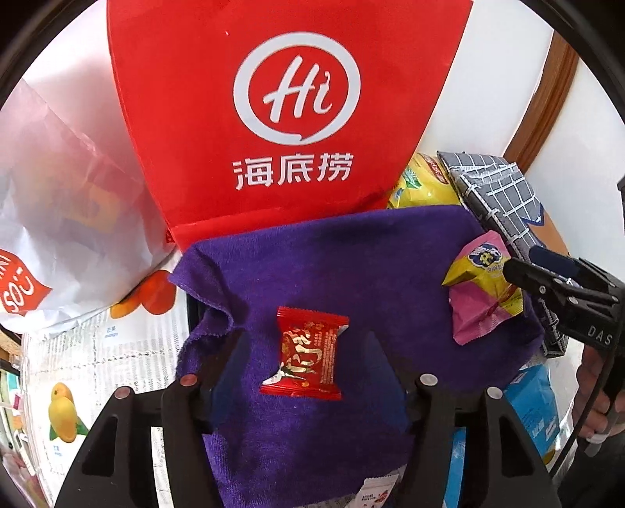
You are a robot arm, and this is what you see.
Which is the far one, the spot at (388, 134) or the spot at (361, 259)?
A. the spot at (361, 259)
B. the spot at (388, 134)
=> A. the spot at (361, 259)
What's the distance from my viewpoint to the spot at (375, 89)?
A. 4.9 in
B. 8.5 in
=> A. 4.9 in
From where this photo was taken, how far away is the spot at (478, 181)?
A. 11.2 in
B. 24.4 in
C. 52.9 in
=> A. 11.2 in
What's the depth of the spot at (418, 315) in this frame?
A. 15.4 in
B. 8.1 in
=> B. 8.1 in
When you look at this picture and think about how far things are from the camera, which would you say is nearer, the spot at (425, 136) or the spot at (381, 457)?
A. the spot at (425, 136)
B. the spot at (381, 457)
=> B. the spot at (381, 457)
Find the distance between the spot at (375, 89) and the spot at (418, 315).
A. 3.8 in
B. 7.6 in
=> B. 7.6 in
